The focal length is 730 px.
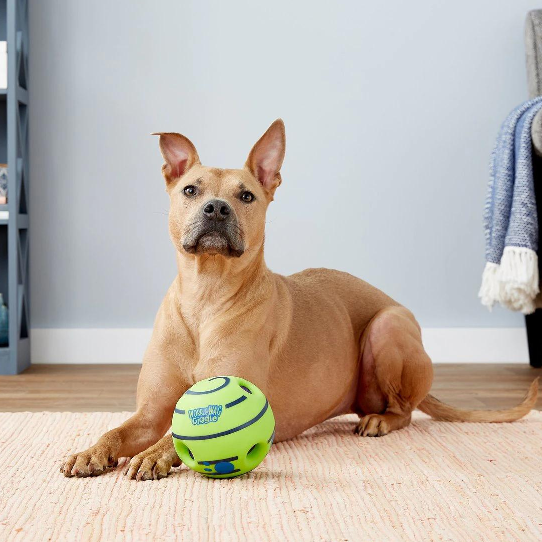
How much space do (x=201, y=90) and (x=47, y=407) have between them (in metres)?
2.06

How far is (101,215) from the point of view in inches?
159

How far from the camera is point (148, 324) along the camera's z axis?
13.3 ft

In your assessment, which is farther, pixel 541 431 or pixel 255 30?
pixel 255 30

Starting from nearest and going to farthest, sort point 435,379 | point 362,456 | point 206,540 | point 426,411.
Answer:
point 206,540 → point 362,456 → point 426,411 → point 435,379

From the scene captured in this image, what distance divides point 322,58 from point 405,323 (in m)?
2.16

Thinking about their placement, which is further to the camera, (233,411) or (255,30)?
(255,30)

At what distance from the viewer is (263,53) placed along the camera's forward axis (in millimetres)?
4072

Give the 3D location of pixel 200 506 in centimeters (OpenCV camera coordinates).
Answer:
(-15, 49, 152)

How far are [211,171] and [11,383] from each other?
1.83 metres

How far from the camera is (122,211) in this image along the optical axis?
405 cm

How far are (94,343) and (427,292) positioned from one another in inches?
73.9

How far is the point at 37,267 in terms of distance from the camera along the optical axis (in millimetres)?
4042

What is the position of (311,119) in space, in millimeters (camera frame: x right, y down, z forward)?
(228, -851, 4073)

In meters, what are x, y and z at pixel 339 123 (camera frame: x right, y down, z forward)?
(0.38, -0.83, 4.07)

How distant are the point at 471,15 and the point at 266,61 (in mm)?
1183

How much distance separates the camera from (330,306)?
2381mm

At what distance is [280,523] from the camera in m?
1.42

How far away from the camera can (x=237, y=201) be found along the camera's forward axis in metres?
2.03

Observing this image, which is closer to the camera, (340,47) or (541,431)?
(541,431)

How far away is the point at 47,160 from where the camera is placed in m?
4.03

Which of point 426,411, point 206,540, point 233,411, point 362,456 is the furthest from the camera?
point 426,411

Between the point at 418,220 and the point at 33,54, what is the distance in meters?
2.32
